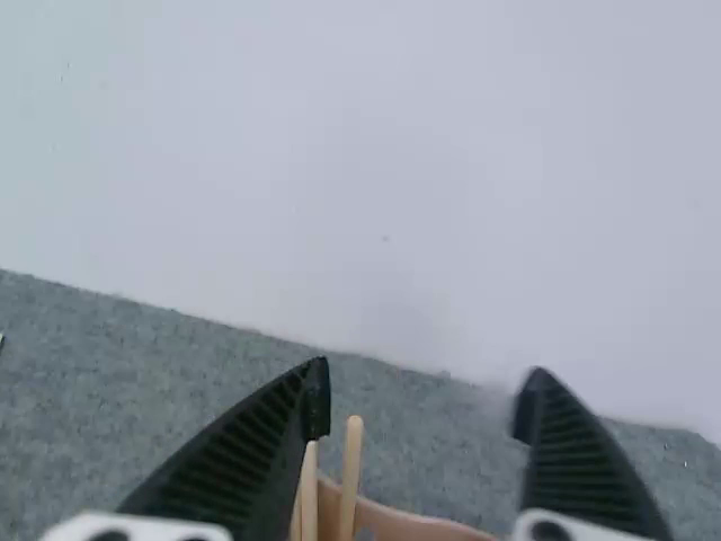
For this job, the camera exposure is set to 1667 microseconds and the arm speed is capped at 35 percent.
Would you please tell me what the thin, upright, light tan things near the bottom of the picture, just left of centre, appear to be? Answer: Wooden sticks
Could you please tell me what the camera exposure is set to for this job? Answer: 1667 microseconds
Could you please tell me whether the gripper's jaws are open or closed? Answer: The gripper's jaws are open.
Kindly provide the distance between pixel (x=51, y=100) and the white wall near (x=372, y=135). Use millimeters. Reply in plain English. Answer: Approximately 247 millimeters.
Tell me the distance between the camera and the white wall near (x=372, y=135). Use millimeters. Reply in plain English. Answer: That's 390 millimeters.
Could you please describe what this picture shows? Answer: A gripper with two black fingers is over a tan, rounded-edged object with thin wooden sticks by it, on a speckled grey surface in front of a plain white wall.
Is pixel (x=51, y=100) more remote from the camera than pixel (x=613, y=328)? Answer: no
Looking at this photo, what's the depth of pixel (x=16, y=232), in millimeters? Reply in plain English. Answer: That's 451 millimeters.
